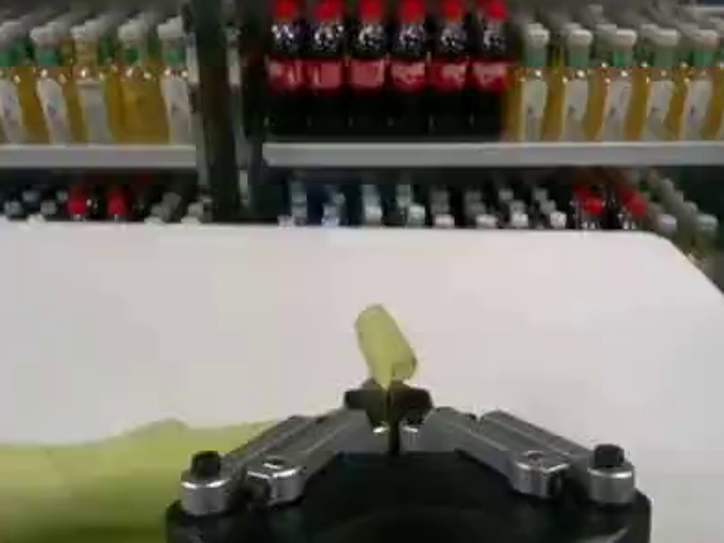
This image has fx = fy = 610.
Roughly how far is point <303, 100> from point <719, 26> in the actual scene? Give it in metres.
0.755
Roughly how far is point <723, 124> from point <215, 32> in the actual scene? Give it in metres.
0.893
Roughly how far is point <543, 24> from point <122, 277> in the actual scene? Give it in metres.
0.937
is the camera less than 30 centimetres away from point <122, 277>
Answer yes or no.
No.
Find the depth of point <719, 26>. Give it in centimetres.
107.3
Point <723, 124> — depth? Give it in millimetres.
1083
